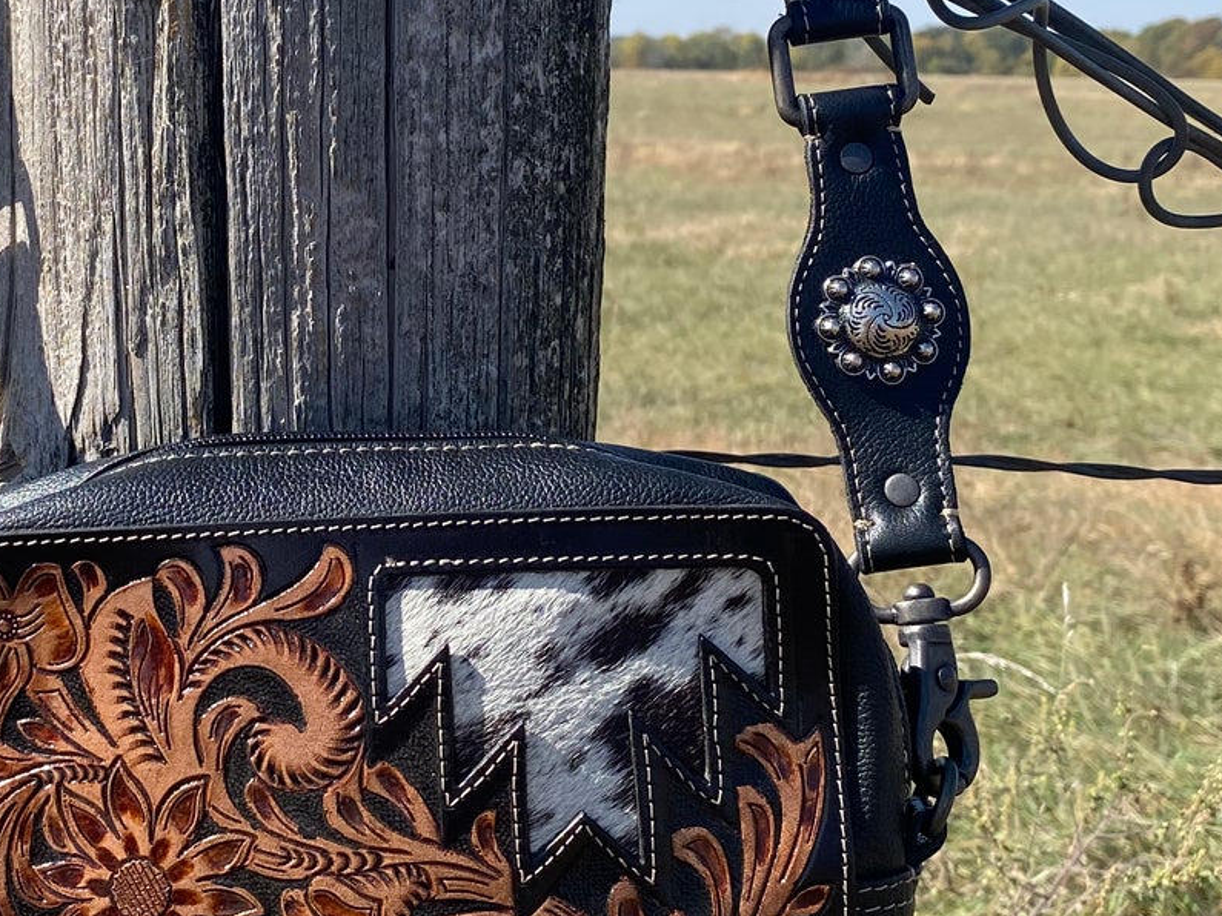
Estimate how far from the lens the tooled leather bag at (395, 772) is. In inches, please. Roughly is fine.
22 in
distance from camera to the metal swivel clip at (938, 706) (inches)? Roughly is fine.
22 in
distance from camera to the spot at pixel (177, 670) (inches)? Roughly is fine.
22 in
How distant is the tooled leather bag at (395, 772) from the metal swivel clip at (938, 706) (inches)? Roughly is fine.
5 in
